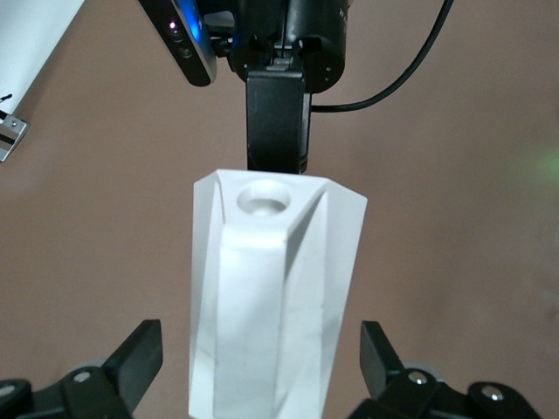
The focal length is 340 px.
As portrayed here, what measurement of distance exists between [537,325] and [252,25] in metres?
0.677

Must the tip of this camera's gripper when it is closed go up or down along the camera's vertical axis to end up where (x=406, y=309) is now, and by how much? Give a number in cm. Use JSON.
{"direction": "down", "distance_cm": 10.5}

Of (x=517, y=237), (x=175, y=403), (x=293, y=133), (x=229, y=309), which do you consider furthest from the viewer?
(x=517, y=237)

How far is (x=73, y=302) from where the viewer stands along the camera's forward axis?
1.898 ft

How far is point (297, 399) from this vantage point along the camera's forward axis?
172 mm

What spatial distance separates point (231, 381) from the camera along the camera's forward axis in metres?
0.148

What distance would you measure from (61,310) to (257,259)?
592 mm

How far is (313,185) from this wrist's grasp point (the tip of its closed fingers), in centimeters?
8.0

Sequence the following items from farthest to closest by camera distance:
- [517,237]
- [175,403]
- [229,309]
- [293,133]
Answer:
[517,237] → [175,403] → [293,133] → [229,309]

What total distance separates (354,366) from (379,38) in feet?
1.977

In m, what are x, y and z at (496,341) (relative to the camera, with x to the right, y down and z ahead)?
(0.372, 0.223, 0.583)

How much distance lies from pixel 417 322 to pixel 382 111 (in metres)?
0.385

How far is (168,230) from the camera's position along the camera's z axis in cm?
59.5

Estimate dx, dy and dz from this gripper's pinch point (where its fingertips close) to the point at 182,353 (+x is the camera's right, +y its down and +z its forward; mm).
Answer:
(-158, 176, 406)

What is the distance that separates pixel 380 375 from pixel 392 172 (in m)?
0.538

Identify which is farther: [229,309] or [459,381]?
[459,381]

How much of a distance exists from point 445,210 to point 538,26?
0.414 metres

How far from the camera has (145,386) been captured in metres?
0.135

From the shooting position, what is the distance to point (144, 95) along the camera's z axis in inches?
24.56

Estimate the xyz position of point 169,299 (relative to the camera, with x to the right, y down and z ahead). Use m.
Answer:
(-0.194, 0.149, 0.582)

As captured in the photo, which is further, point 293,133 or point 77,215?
point 77,215

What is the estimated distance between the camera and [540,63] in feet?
2.115

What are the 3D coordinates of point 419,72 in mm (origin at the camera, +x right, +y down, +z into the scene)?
(261, -268, 638)

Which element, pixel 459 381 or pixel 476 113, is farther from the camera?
pixel 476 113

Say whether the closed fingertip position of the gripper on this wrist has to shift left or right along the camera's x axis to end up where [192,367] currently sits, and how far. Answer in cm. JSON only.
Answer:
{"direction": "left", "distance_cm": 3.6}

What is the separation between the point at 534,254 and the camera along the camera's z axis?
0.602 metres

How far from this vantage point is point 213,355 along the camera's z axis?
0.151 metres
